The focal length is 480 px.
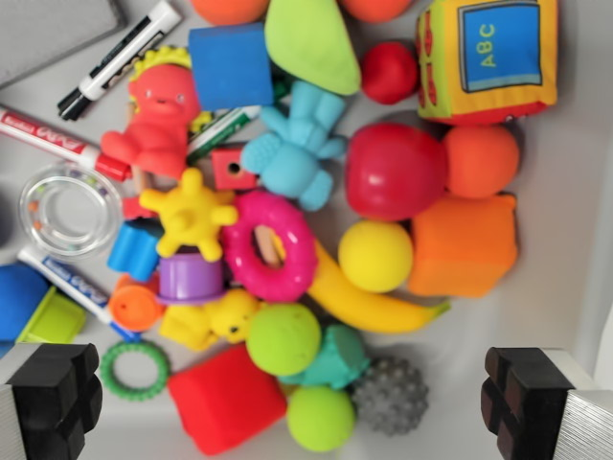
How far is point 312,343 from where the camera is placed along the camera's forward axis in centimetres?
38.7

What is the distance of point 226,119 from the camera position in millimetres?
378

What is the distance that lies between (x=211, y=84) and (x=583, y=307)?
0.297m

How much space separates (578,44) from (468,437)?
1.093 ft

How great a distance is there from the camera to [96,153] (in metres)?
0.389

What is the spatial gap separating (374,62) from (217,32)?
0.111 m

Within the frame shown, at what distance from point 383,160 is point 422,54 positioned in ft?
0.271

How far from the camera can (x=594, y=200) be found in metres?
0.322

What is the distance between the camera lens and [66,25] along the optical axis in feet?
1.155

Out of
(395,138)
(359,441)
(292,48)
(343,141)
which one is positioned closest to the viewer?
(292,48)

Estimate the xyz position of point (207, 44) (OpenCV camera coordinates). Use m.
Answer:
(-0.069, -0.122, 0.317)

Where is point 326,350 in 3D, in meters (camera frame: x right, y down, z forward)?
(0.011, 0.098, 0.402)

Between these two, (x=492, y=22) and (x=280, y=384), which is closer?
(x=492, y=22)

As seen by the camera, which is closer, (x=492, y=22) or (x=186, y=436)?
(x=492, y=22)

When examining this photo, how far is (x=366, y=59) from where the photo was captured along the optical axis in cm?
35.6

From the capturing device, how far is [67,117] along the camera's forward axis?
379 millimetres

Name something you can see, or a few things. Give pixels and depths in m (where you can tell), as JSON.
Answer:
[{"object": "green ball", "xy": [321, 417], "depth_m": 0.419}, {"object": "red apple", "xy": [396, 172], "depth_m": 0.344}, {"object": "ABC cube", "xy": [488, 57], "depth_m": 0.318}, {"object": "pink ring", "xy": [272, 246]}, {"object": "bin", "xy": [564, 248], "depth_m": 0.351}, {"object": "green ring", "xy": [134, 368]}]

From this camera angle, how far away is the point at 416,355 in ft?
1.524
